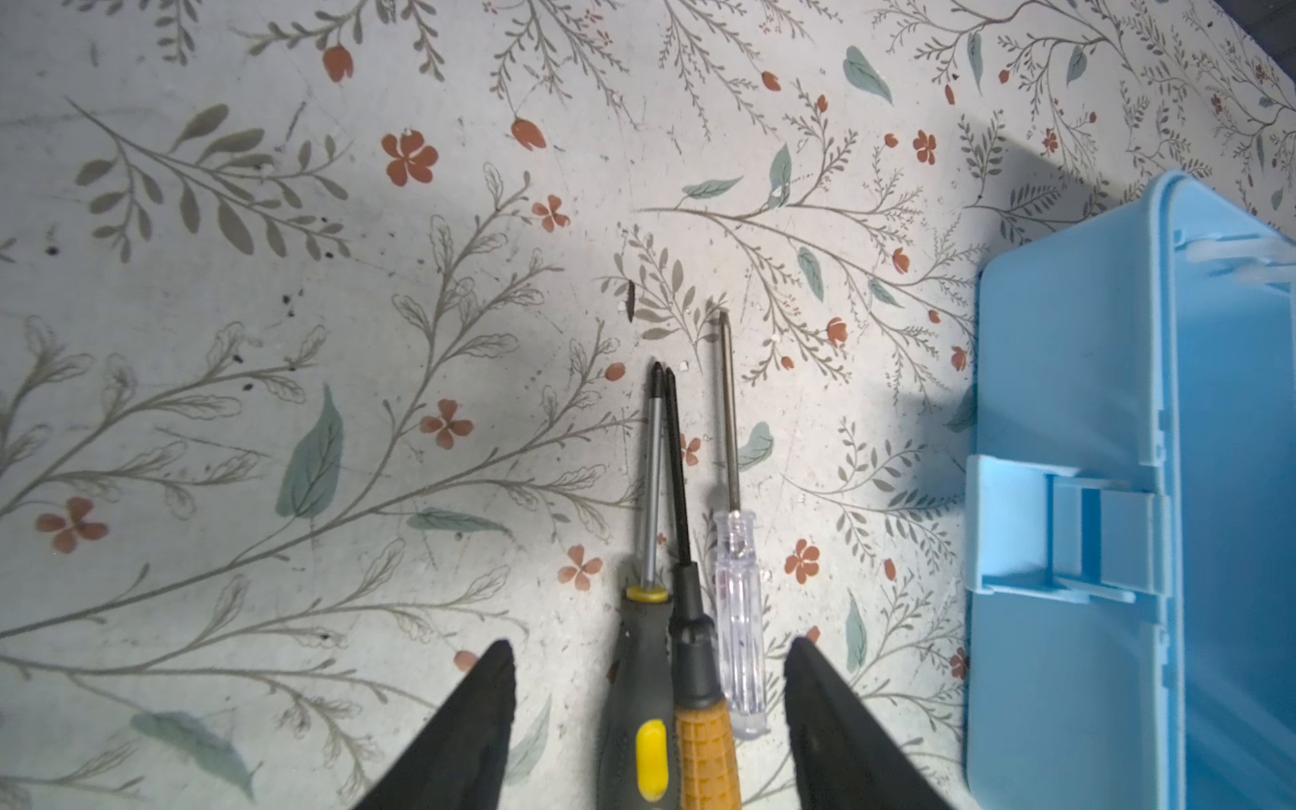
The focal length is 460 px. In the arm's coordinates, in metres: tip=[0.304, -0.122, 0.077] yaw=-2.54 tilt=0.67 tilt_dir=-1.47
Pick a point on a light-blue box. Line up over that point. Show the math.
Light-blue box: at (1065, 420)
Spot straight below the gripper: (576, 587)
Offset right in the image: about 0.194 m
Offset up in the image: about 0.054 m
Image right, in the arm's axes = (cos(yaw), sin(yaw)) = (cos(-2.54), sin(-2.54)) = (-0.824, -0.566)
Image up, in the arm's axes = (-sin(yaw), cos(yaw)) = (0.566, -0.824)
Move = offset right * image right + offset up * image up = 0.194 * (-0.824, -0.566) + 0.054 * (0.566, -0.824) = (-0.129, -0.154) m
New position = tip + move = (0.304, -0.122) + (-0.129, -0.154) = (0.175, -0.276) m
Distance to move = sqrt((-0.129)^2 + (-0.154)^2) = 0.201 m
Lined up before the move (within 0.02 m)? 0.201 >= 0.02, so no
